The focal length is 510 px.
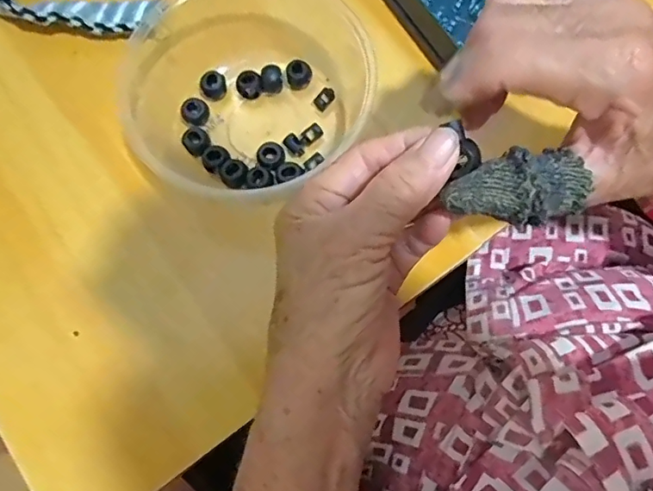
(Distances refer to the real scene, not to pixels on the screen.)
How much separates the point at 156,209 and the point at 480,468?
0.25 m

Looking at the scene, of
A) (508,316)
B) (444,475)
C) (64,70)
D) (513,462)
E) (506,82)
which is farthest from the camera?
(64,70)

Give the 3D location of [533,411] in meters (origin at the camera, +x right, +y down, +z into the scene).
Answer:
(0.094, 0.075, 0.221)

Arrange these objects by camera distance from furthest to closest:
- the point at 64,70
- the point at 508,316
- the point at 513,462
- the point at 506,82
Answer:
the point at 64,70 > the point at 508,316 > the point at 513,462 > the point at 506,82

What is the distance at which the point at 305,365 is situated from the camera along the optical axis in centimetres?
19.4

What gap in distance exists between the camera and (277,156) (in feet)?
1.08

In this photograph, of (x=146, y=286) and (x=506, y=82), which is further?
(x=146, y=286)

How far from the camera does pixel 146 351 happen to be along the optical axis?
12.32 inches

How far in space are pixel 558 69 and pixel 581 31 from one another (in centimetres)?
1.9

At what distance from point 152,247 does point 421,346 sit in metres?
0.18

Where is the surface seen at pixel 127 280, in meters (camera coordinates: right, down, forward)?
(-0.124, 0.023, 0.325)

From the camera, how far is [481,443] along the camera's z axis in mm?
234

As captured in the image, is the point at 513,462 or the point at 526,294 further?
the point at 526,294

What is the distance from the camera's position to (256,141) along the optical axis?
34.2 centimetres

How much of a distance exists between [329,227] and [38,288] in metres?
0.22

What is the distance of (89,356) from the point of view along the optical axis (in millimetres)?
310

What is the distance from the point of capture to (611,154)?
0.648ft

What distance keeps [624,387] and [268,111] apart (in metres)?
0.27

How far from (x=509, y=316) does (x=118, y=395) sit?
0.765ft

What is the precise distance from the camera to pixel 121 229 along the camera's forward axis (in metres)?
0.34

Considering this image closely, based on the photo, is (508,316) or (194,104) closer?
(508,316)

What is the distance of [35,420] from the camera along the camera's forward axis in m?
0.29

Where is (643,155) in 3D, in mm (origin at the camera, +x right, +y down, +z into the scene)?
(124, -35, 195)
